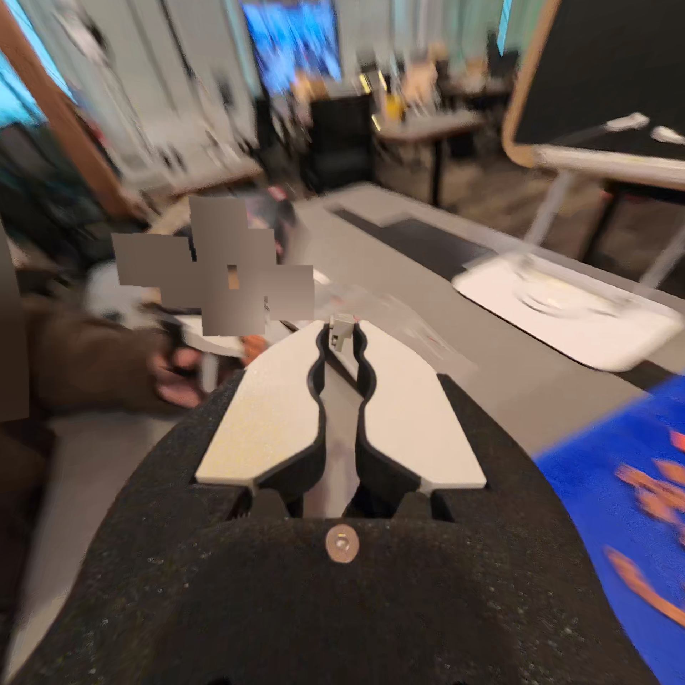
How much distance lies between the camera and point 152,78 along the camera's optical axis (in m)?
4.64

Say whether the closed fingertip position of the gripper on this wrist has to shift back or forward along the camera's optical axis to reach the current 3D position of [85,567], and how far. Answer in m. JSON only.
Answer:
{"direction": "back", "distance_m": 0.095}

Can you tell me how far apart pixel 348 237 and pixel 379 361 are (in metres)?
0.58

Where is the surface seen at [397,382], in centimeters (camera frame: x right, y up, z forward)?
(1.8, -1.3, 9.2)

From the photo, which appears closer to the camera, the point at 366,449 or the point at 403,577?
the point at 403,577

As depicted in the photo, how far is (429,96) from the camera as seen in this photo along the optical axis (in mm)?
4017

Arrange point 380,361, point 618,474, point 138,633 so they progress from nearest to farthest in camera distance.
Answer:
point 138,633 → point 380,361 → point 618,474

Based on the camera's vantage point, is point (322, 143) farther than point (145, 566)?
Yes

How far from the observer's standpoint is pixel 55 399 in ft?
1.11

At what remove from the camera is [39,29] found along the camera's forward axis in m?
3.49

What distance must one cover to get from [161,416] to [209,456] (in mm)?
340

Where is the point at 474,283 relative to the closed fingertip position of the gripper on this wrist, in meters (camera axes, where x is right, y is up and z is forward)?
(0.208, 0.085, 0.308)

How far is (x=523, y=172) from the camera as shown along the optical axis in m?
3.22

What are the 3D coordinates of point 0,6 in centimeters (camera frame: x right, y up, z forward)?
(-195.9, 192.6, 164.6)

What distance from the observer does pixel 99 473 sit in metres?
0.30

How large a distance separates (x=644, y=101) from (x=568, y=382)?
0.966 feet

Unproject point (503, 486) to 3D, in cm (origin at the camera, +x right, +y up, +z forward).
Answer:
(3.6, -3.2, 6.4)

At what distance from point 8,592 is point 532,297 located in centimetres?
61.0

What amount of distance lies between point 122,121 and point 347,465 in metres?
6.33

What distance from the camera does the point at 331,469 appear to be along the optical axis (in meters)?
0.27

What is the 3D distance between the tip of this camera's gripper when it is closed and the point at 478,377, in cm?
24.6

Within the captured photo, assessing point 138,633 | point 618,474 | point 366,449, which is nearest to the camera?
point 138,633

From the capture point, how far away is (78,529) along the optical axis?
26.4 centimetres

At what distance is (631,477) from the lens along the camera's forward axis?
232 mm

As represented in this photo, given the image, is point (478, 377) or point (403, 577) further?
point (478, 377)

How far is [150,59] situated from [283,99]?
207.3 centimetres

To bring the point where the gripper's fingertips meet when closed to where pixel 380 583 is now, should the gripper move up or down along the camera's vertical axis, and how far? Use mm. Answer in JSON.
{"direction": "down", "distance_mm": 46}
